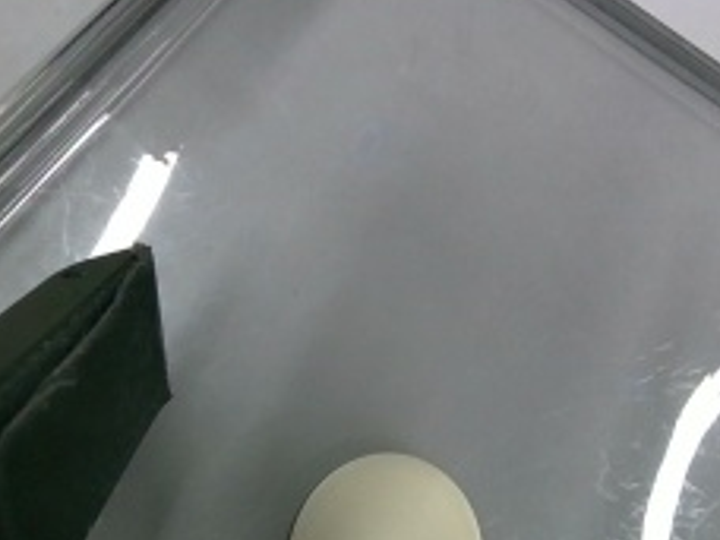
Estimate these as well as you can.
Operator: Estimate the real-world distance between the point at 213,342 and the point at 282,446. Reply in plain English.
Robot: Around 0.02 m.
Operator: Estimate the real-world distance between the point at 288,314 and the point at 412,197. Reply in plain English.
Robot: Around 0.04 m.
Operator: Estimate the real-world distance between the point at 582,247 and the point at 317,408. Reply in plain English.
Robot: Around 0.07 m.
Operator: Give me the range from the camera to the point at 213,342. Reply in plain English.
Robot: That's 0.13 m.
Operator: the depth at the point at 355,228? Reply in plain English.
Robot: 0.14 m, roughly.
